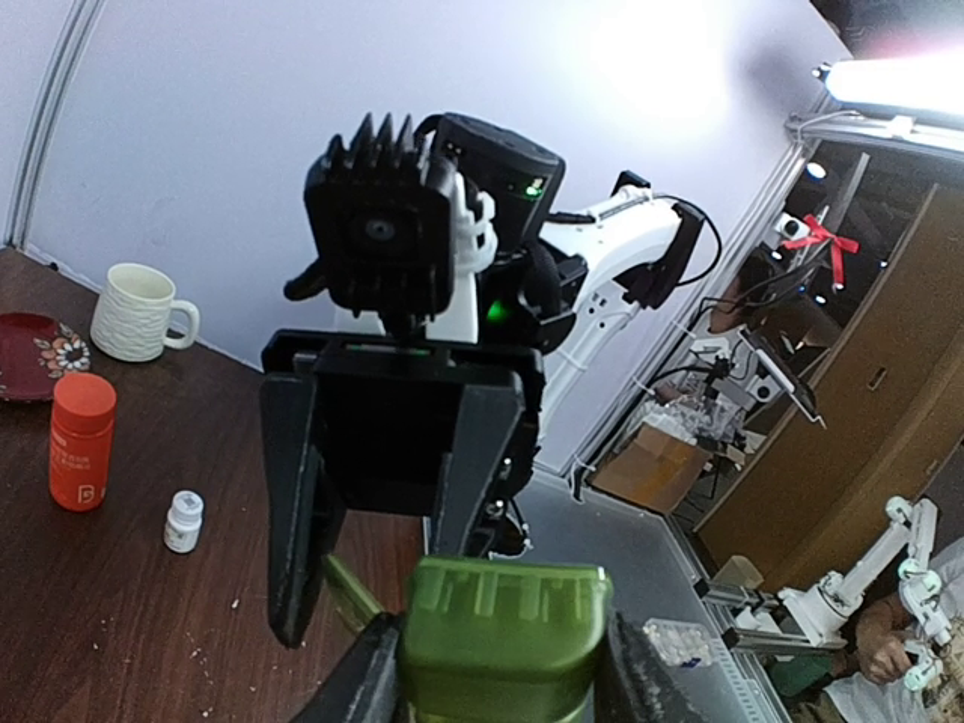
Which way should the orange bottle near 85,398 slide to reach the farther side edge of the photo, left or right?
right
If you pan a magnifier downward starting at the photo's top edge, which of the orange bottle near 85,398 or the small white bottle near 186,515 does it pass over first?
the orange bottle
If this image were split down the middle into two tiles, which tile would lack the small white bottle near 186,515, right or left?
right
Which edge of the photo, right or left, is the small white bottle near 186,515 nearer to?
left
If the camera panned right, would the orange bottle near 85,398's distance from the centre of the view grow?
yes
